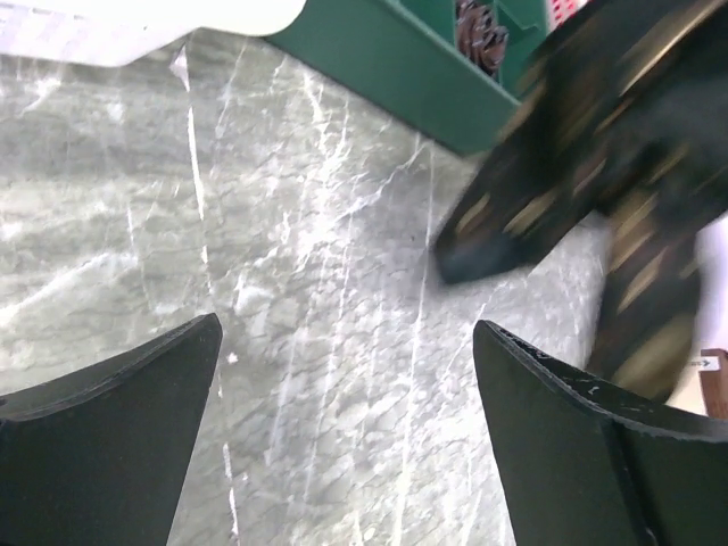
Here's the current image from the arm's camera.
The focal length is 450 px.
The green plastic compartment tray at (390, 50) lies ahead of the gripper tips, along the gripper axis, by 207 mm.
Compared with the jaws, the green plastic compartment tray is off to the right.
